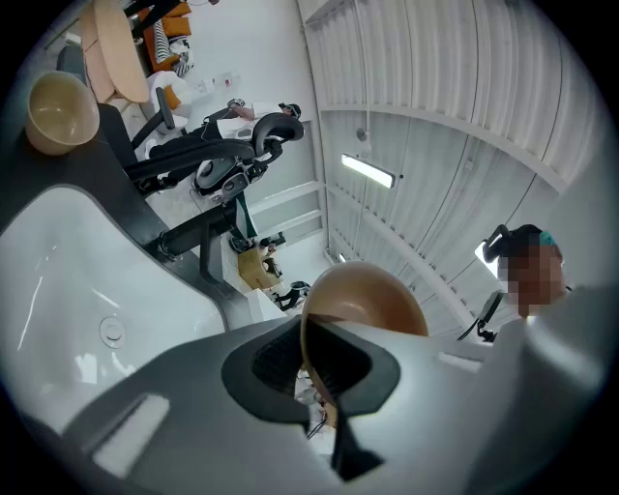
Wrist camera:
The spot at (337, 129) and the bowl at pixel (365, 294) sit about 3.6 meters from each other.
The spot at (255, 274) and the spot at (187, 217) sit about 1.6 meters from each other.
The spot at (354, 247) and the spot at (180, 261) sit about 4.1 meters from each other.
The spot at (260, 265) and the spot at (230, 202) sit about 2.6 meters from each other.
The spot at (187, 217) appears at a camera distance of 1.6 meters.
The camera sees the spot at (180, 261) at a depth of 0.3 meters.
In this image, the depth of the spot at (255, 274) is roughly 2.7 meters.
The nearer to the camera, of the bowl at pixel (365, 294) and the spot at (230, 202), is the bowl at pixel (365, 294).
